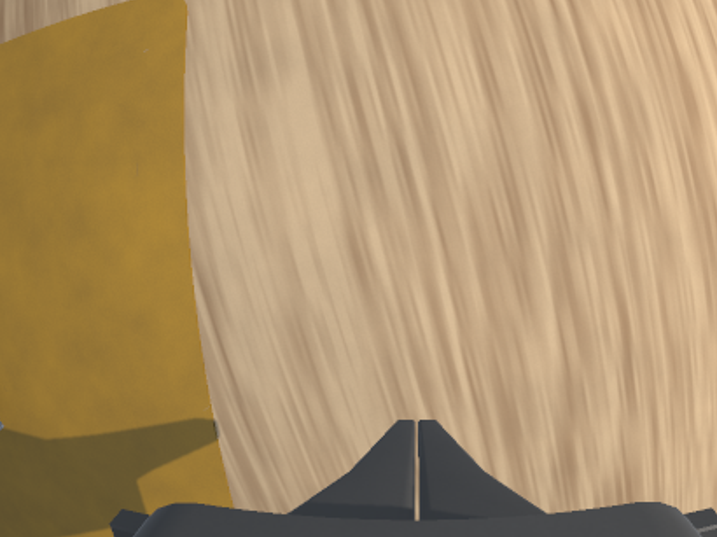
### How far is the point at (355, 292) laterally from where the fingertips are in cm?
2.4 left

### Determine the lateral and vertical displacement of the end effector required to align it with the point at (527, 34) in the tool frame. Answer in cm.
4.6 right, 13.4 up

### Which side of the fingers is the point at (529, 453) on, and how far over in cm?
5.1 right

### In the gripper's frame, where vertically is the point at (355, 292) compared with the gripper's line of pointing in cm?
2.7 up

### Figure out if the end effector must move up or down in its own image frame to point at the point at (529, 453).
down

